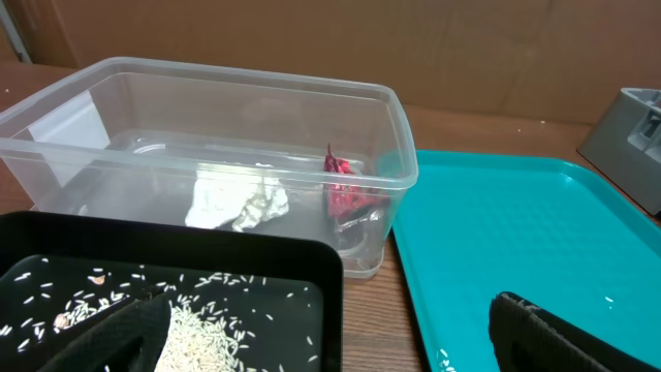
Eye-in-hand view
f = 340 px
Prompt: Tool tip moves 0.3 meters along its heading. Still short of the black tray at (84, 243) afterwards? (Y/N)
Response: N

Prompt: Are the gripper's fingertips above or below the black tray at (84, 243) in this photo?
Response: Below

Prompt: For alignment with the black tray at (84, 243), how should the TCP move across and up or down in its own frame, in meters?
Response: Left by 0.20 meters, then down by 0.09 meters

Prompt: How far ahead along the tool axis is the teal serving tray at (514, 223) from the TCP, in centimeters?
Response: 25 centimeters

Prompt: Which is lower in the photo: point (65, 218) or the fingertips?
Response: The fingertips

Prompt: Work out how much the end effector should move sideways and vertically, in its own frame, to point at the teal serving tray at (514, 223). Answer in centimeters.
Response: Right by 20 centimeters, then down by 13 centimeters

